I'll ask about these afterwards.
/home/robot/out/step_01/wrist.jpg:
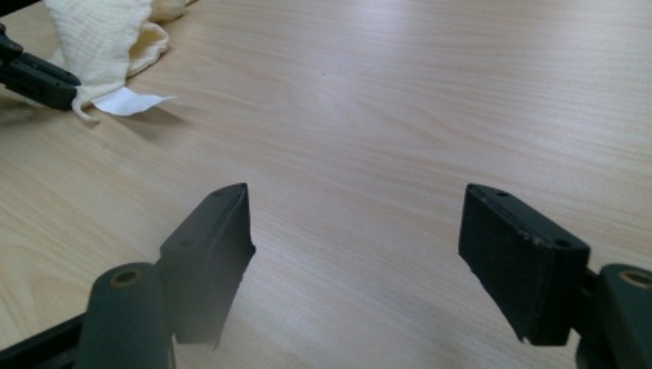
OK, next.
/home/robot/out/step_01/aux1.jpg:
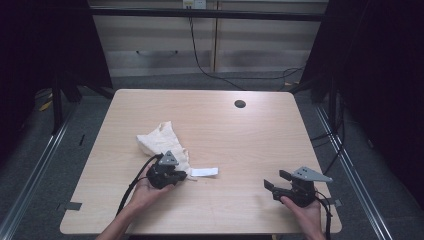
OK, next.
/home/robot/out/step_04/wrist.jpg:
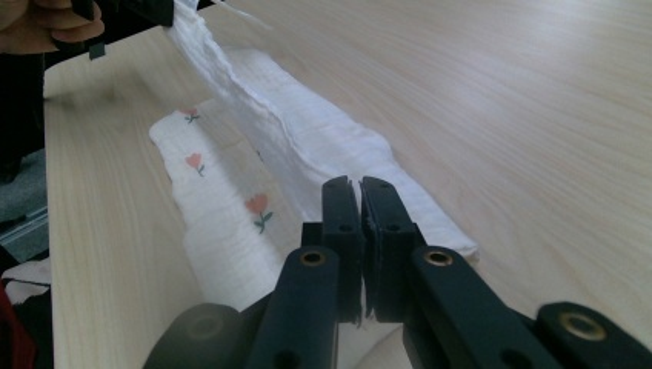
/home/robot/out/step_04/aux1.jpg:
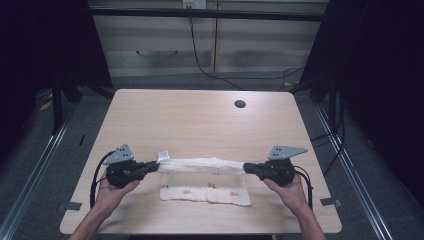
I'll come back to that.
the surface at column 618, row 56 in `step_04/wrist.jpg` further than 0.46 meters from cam No.
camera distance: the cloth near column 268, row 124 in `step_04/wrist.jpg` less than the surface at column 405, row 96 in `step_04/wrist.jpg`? Yes.
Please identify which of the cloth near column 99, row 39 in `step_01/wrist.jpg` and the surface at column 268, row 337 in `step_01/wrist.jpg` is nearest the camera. The surface at column 268, row 337 in `step_01/wrist.jpg`, it seems.
